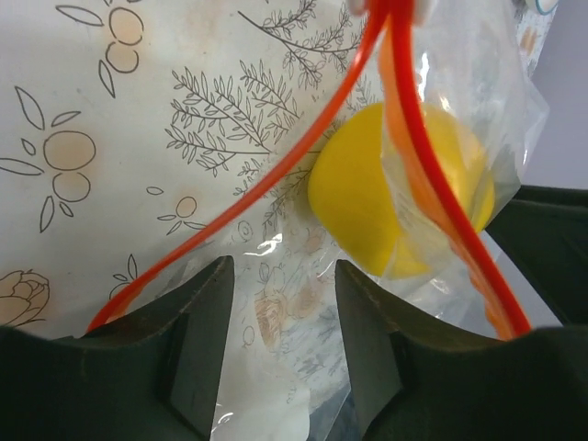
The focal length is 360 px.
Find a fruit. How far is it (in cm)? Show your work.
Position in the image: (68, 151)
Endpoints: (69, 131), (69, 170)
Size in the image = 170 - 131 = 39 px
Actual size ~ 1.0 cm
Distance = focal length * actual size / size in the image = 360 * 1.0 / 39 = 9.2 cm
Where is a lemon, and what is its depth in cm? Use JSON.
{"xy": [350, 199], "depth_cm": 15.2}
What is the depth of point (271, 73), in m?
0.14
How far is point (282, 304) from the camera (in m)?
0.20
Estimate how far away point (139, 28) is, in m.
0.10
